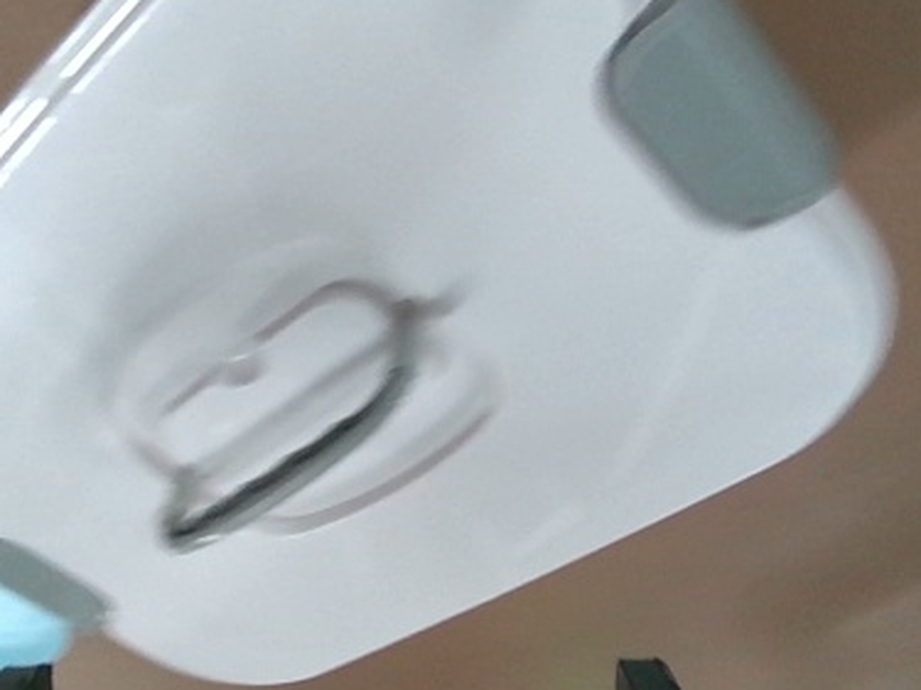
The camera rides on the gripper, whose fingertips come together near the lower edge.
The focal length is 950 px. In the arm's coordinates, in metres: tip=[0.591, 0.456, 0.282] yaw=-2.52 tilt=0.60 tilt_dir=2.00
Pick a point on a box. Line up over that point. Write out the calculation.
Box: pixel (342, 205)
Spot straight below the gripper: (411, 252)
Gap right in the picture: about -0.018 m
Gap up in the picture: about 0.014 m
Picture right, in the arm's axes = (cos(yaw), sin(yaw)) = (cos(-2.52), sin(-2.52)) = (-0.813, -0.582)
Picture up, in the arm's axes = (-sin(yaw), cos(yaw)) = (0.582, -0.813)
Move = gap right * picture right + gap up * picture up = -0.018 * (-0.813, -0.582) + 0.014 * (0.582, -0.813) = (0.023, -0.001) m
Target = tip + move = (0.591, 0.456) + (0.023, -0.001) = (0.614, 0.455) m
Distance to move = sqrt(0.023^2 + (-0.001)^2) = 0.023 m
Already lined up (within 0.02 m)? 0.023 >= 0.02, so no
